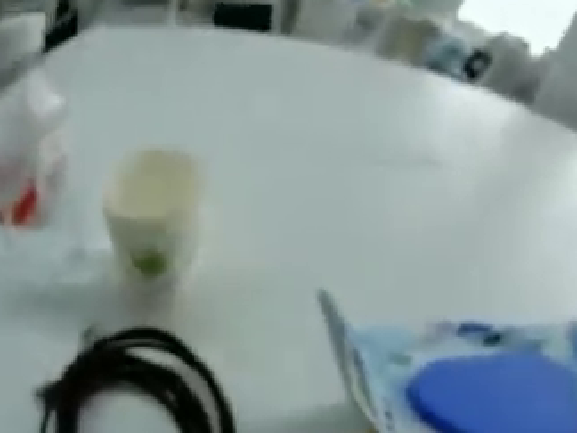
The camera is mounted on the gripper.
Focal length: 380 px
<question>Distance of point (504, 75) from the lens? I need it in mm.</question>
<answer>1942 millimetres</answer>
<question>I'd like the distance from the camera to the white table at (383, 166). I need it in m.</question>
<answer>0.44 metres</answer>
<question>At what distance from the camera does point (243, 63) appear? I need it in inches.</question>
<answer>26 inches</answer>
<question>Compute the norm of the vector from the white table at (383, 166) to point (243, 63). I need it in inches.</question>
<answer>15 inches</answer>
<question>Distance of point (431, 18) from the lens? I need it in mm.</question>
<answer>2641 millimetres</answer>
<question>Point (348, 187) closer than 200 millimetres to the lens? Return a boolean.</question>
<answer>False</answer>
